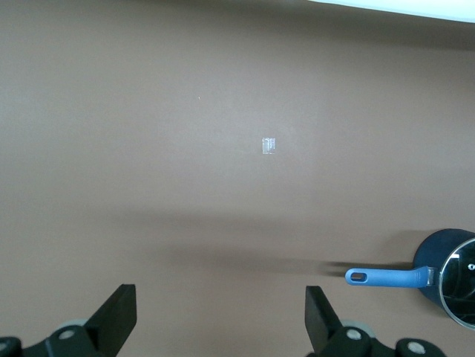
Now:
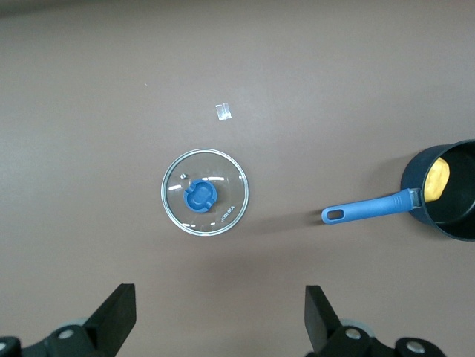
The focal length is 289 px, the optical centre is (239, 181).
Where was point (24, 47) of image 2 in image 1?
[84, 25]
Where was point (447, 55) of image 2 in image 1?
out of view
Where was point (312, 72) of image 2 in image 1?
[361, 131]
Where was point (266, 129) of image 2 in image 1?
[305, 173]
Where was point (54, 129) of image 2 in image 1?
[92, 115]
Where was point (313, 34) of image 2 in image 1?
[371, 96]
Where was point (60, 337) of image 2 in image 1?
on the gripper
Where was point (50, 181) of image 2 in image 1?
[73, 168]
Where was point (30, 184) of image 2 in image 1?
[50, 164]
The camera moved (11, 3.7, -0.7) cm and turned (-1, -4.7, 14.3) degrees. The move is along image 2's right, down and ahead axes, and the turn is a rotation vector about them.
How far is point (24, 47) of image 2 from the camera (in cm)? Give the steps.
Same point in image 1: (84, 25)
Lens distortion: small
Corrected for the turn = (84, 25) rotated by (1, 4.7, -14.3) degrees = (79, 64)
Shift in x = 79 - 24 = 55 px
Pixels from centre = 79 - 239 = -160 px
Depth = (focal length * move right - pixels from centre * move ahead) / shift = (289 * 11 - (-160) * (-0.7)) / 55 = (3179 - 112) / 55 = 3067 / 55 = 55.8 cm
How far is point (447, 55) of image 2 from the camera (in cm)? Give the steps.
Same point in image 1: out of view, so can't triangulate
Depth: about 52.9 cm
